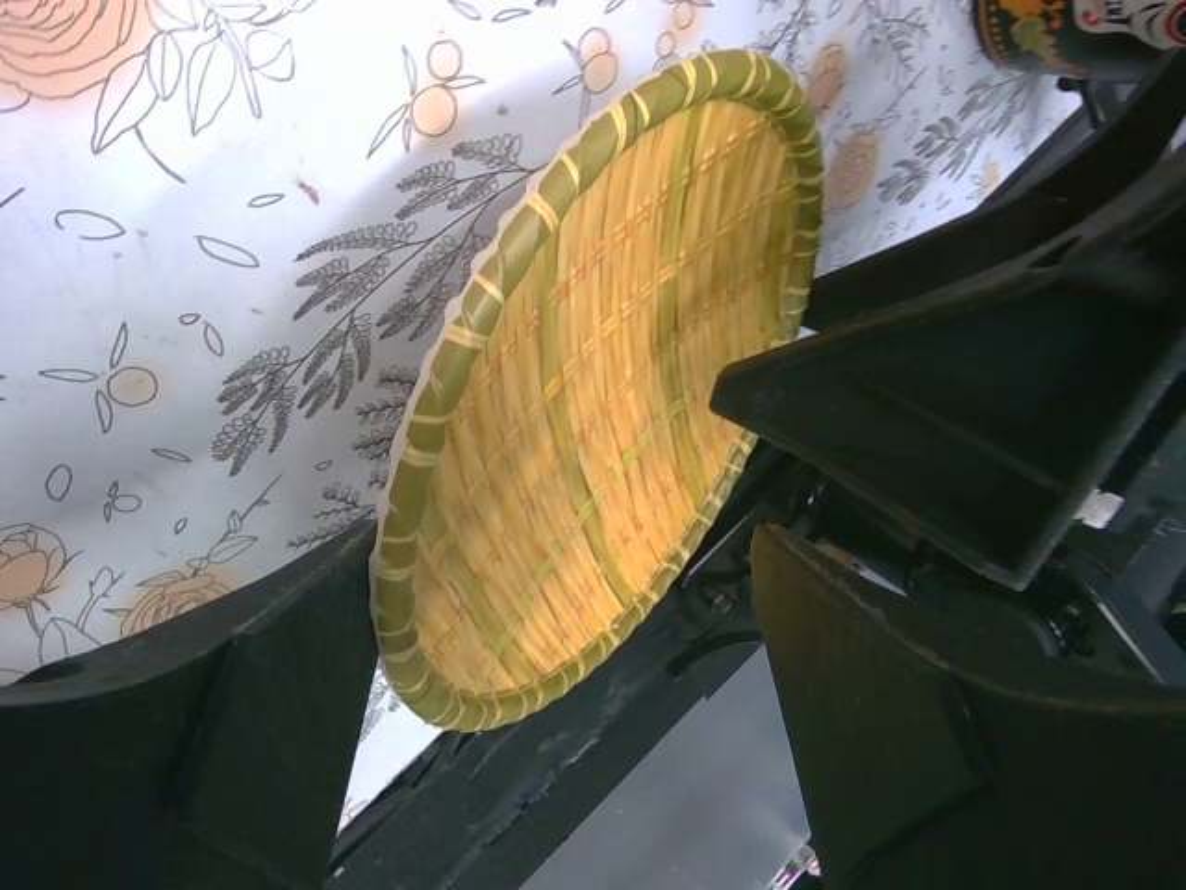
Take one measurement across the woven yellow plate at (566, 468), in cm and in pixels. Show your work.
Actual span ≈ 16.4 cm
Opposite edges: (430, 721), (763, 56)
Apparent span = √((763 − 430)² + (721 − 56)²) = 744 px
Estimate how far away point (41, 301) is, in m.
0.136
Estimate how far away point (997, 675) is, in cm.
7.4
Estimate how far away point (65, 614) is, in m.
0.165
